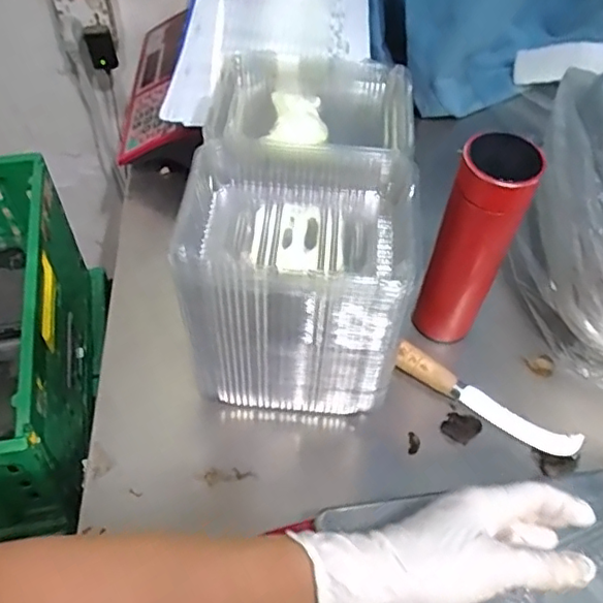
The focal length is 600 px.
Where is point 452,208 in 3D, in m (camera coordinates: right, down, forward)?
(0.128, -0.079, 0.510)

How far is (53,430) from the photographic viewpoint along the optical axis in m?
0.589

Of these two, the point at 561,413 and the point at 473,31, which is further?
the point at 473,31

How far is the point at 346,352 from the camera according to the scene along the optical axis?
478 mm

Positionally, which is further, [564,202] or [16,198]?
[16,198]

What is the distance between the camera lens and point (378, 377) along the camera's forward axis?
50.3 centimetres

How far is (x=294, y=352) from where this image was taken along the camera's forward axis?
475mm

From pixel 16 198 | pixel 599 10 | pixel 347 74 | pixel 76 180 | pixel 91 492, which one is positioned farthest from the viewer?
pixel 76 180

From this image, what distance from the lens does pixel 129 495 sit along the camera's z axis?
20.38 inches

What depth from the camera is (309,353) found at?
0.476 metres

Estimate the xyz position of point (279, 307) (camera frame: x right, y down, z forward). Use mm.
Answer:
(-16, 4, 434)

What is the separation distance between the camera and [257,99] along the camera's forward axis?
57.1 centimetres

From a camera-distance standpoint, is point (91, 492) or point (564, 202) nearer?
point (91, 492)

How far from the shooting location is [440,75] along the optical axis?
2.547 feet

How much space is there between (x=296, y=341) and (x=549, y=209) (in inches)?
12.85

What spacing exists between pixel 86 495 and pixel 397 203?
1.183 ft

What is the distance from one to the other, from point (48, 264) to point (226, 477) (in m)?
0.331

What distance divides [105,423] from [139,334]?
0.091m

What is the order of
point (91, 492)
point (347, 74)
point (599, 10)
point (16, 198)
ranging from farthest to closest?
point (599, 10) → point (16, 198) → point (347, 74) → point (91, 492)

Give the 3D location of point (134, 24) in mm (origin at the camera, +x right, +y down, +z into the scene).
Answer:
(-244, -406, 879)

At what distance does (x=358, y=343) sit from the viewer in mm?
471

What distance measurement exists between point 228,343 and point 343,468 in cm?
18.5

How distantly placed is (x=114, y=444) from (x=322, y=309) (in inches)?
9.62
